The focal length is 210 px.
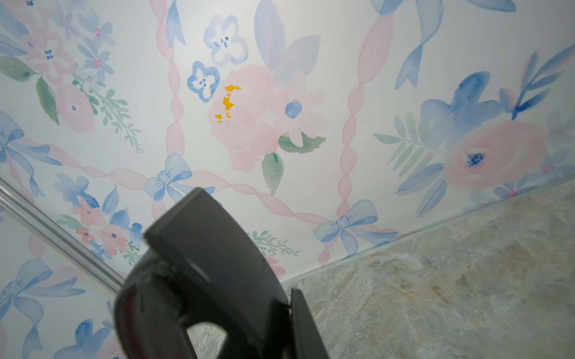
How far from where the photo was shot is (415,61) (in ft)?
1.12

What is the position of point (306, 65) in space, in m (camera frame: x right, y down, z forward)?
(0.031, -0.177, 0.354)

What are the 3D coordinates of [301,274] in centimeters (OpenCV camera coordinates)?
(3.4, 23.1, 54.5)

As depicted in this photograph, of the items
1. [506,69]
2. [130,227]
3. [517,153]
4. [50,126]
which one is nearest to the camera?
[506,69]

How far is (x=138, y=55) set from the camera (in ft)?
1.19

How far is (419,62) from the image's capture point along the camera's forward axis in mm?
343

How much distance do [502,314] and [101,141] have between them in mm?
748

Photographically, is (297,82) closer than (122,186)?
Yes

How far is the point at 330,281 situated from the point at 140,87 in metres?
0.54

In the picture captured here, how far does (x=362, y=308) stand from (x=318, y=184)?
0.23 metres

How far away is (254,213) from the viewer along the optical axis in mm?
485

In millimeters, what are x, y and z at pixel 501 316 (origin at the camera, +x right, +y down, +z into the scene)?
(280, 168, 290)

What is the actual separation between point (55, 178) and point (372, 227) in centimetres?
77.6

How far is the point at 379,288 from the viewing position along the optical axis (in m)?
0.40

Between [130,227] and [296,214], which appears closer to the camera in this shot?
[296,214]

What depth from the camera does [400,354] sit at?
312 millimetres

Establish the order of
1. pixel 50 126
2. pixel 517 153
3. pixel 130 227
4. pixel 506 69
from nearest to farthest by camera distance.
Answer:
pixel 506 69
pixel 517 153
pixel 50 126
pixel 130 227

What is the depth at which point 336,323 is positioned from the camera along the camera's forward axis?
1.292 ft

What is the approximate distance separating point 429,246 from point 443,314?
119 mm

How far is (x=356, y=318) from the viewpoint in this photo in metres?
0.38

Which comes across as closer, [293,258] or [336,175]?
[336,175]

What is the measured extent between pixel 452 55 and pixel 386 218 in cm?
28.9

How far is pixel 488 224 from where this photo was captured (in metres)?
0.39
